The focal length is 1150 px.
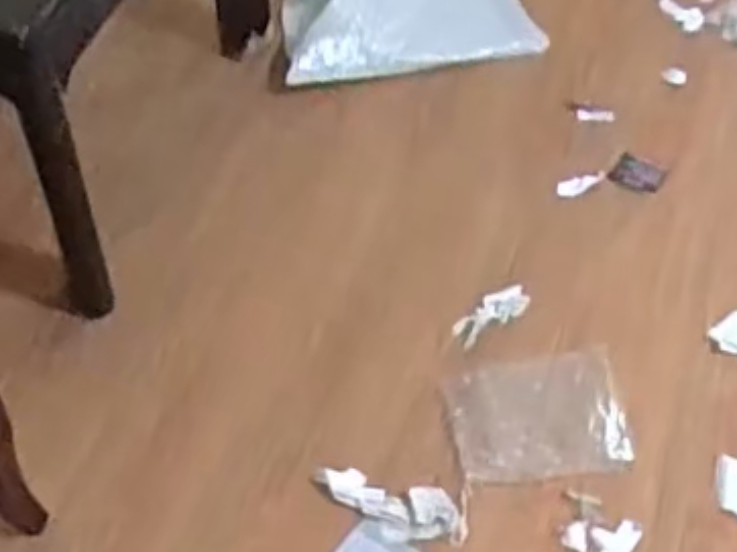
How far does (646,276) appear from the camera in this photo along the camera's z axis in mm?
1515

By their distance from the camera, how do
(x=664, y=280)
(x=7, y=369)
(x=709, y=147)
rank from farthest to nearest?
(x=709, y=147) → (x=664, y=280) → (x=7, y=369)

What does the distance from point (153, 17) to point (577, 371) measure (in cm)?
84.8

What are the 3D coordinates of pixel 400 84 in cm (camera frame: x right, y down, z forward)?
(4.8, -28.6, 174.6)

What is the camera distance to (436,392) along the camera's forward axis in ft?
4.54

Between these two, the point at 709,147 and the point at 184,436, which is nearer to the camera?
the point at 184,436

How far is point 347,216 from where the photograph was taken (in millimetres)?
1585

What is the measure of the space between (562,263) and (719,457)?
0.34 m

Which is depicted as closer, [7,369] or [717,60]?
[7,369]

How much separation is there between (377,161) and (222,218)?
9.58 inches

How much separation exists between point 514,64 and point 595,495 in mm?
756

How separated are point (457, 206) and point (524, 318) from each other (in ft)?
0.70

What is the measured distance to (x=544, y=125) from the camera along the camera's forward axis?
5.540ft

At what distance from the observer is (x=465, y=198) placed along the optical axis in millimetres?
1604

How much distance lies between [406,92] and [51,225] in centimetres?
59.1

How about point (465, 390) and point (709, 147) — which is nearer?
point (465, 390)

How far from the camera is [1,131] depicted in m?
1.40

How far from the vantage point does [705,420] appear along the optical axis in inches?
53.76

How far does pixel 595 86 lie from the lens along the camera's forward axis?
1.75 m

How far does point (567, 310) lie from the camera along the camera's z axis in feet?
4.83

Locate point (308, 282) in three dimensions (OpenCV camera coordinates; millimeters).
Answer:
(-77, 8, 1504)

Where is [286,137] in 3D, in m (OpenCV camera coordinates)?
(-0.117, -0.197, 1.674)

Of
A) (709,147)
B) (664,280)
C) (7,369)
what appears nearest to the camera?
(7,369)
